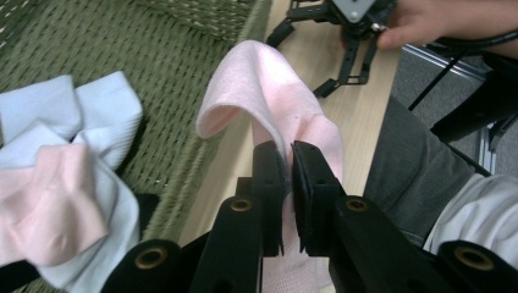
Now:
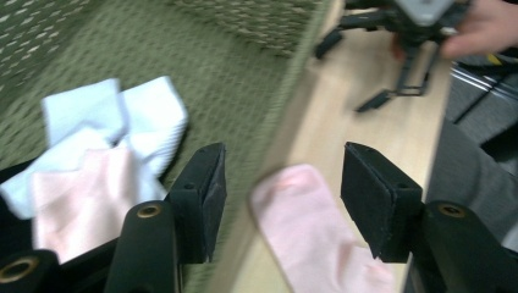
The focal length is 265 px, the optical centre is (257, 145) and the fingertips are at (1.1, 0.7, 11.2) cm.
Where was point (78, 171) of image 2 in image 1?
[34, 167]
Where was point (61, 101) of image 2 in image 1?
[14, 99]
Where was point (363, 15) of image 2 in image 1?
[309, 7]
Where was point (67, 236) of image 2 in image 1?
[26, 227]
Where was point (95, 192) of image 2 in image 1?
[52, 186]
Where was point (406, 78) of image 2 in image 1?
[347, 69]
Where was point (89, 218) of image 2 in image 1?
[46, 210]
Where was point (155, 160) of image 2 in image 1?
[112, 153]
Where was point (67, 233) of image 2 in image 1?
[25, 225]
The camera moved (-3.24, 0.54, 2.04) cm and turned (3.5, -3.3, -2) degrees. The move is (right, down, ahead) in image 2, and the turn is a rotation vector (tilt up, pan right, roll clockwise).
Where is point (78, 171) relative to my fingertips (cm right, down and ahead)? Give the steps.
In image 1: (34, 167)
Lens distortion: small
With the camera's turn undone = (34, 167) rotated by (-3.5, 3.3, 2) degrees = (57, 175)
Parallax in x = 57 - 78 = -21 px
Pixels from centre = 57 - 257 = -200 px
Depth = (focal length · move right - pixels from centre · move ahead) / parallax = (265 · (-3.24) - (-200) · 2.04) / (-21) = (-858.6 - (-408)) / (-21) = -450.6 / (-21) = 21.5 cm
Right of the camera ≈ -14.7 cm
Down from the camera ≈ 2.1 cm
From the fingertips = (right, down, depth) - fingertips = (-14.7, 2.1, 21.5) - (1.1, 0.7, 11.2) = (-15.8, 1.4, 10.3) cm
Between the fingers? no
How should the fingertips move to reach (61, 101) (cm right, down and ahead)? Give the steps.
In image 1: (14, 99)
Lens distortion: small
With the camera's turn undone = (14, 99) rotated by (-3.5, 3.3, 2) degrees = (44, 110)
Parallax in x = 44 - 61 = -17 px
Pixels from centre = 44 - 257 = -213 px
Depth = (focal length · move right - pixels from centre · move ahead) / parallax = (265 · (-3.24) - (-213) · 2.04) / (-17) = (-858.6 - (-434.52)) / (-17) = -424.08 / (-17) = 24.9 cm
Right of the camera ≈ -18.6 cm
Down from the camera ≈ -4.2 cm
From the fingertips = (right, down, depth) - fingertips = (-18.6, -4.2, 24.9) - (1.1, 0.7, 11.2) = (-19.7, -4.9, 13.7) cm
Between the fingers? no
